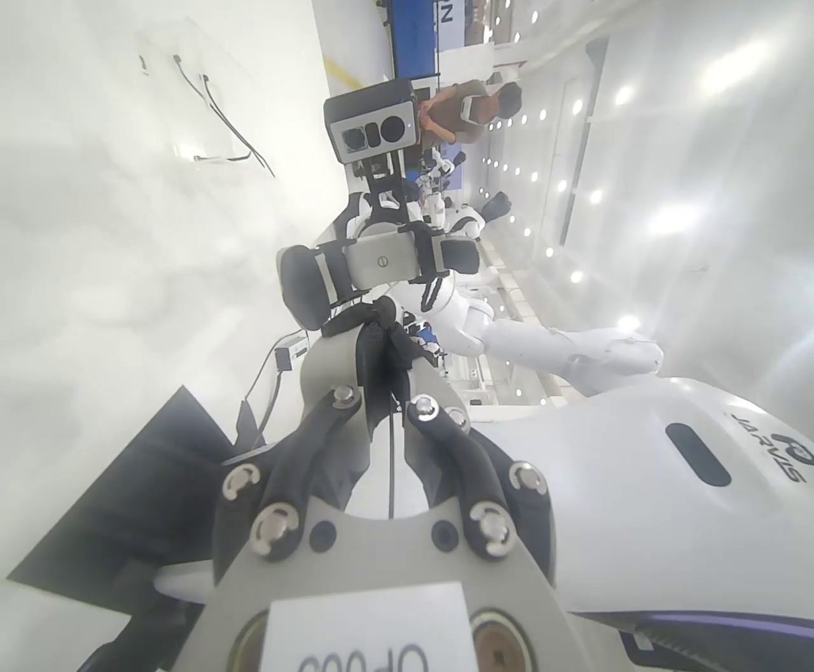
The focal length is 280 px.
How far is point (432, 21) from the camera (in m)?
4.146
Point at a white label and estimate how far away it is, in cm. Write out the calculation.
Pixel: (416, 629)
Endpoints: (267, 627), (469, 627)
Span in pixels = 469 - 267 = 202 px
True span ≈ 3.3 cm
Depth = focal length * true span / span in pixels = 280 * 3.3 / 202 = 4.6 cm
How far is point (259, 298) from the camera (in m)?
0.345
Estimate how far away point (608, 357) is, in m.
0.460
